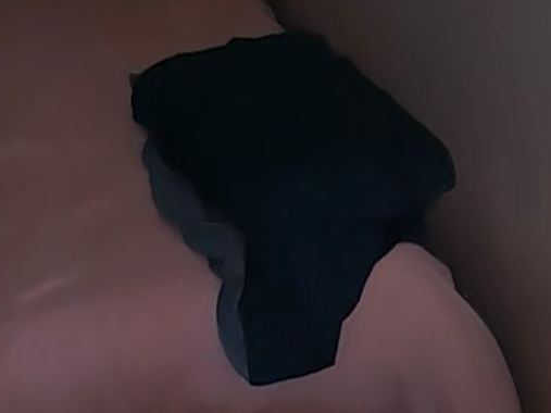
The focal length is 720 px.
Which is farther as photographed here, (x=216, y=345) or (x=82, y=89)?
(x=82, y=89)

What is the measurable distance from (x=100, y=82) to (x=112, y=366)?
1.14 meters

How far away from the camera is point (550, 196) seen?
802mm

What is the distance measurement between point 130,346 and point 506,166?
19.10 inches

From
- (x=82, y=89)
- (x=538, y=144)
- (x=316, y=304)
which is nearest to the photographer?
(x=538, y=144)

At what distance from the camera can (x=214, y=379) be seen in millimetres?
849

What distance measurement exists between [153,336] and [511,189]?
455 mm

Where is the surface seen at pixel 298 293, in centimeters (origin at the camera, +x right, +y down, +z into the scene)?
(2.7, 10.2, 83.6)

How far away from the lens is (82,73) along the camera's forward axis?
186.4 cm

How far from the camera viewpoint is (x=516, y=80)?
68.9 centimetres

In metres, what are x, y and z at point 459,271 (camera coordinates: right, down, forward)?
(0.241, 0.085, 0.937)

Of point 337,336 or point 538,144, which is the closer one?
point 538,144

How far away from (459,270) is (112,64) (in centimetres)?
120.6

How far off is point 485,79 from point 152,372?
49.5 cm

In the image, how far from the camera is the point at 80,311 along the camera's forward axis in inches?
34.47

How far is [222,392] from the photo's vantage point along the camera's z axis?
84.7 centimetres

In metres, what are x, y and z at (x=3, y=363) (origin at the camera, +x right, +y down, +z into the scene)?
(-0.306, 0.177, 0.827)

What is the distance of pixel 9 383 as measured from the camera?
817 mm

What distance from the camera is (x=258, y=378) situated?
826 mm

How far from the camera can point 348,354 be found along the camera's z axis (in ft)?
2.75

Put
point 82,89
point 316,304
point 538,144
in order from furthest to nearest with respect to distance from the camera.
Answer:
1. point 82,89
2. point 316,304
3. point 538,144

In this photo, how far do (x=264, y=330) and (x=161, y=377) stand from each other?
5.16 inches
